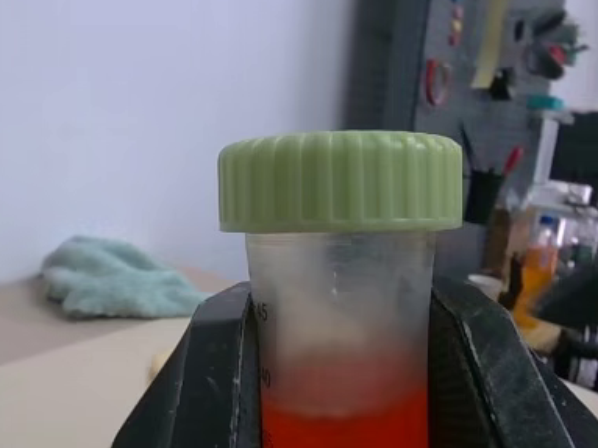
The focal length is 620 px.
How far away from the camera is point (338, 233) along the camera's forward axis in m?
0.075

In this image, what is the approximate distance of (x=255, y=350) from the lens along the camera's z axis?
84 millimetres

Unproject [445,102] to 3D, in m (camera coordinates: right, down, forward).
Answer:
(0.273, -0.227, 1.168)

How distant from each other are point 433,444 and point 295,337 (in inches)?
0.94

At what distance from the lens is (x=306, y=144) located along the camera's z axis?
75 millimetres

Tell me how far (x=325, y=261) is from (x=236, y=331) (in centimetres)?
1.4

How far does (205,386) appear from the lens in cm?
6.8

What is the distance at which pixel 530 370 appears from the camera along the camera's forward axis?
6.9 cm

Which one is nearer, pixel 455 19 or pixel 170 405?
pixel 170 405

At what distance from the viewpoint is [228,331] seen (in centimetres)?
7.8

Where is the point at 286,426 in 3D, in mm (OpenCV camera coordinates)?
(-2, 28, 84)

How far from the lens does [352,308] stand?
7.9 cm

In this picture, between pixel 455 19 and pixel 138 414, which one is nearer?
pixel 138 414

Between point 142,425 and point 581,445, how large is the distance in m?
0.045

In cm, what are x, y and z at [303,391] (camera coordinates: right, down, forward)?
(0.1, 2.2, 8.2)

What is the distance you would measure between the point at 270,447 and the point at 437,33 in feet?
3.628

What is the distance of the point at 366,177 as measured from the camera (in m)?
0.074

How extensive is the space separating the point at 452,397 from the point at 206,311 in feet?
0.111

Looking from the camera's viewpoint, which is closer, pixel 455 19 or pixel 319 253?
pixel 319 253

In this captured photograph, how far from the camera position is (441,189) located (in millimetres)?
80
